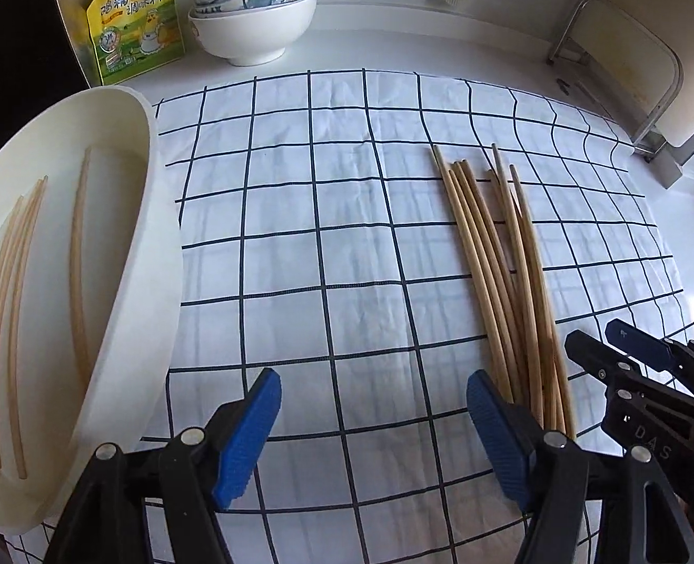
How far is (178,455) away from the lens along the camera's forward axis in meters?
0.07

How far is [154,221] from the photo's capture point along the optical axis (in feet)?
0.36

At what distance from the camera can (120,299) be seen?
8.9cm

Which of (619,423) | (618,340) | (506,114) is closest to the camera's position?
(619,423)

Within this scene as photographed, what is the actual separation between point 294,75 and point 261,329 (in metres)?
0.21

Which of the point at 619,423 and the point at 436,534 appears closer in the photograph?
the point at 619,423

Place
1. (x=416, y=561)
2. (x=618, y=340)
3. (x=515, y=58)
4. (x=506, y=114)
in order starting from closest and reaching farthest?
(x=416, y=561) → (x=618, y=340) → (x=506, y=114) → (x=515, y=58)

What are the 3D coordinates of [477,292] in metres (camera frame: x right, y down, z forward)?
(0.078, 0.006, 0.182)

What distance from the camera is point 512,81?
0.31m

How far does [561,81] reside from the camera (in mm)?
329

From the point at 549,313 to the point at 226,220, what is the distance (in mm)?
213

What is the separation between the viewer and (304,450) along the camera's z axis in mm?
144

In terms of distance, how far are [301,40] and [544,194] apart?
32.6 centimetres

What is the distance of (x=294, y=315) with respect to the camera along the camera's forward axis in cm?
17.2

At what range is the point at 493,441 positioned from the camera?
0.270 ft

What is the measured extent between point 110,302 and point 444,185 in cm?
22.9

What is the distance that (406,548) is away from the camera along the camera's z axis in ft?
0.40

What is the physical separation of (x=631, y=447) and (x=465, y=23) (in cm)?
49.4

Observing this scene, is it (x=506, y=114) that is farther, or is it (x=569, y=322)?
(x=506, y=114)

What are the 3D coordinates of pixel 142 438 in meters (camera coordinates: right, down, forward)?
(-0.117, 0.086, 0.138)

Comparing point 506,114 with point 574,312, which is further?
point 506,114

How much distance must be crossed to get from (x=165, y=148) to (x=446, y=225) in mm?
230

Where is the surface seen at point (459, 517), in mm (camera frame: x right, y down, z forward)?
(57, 126, 131)
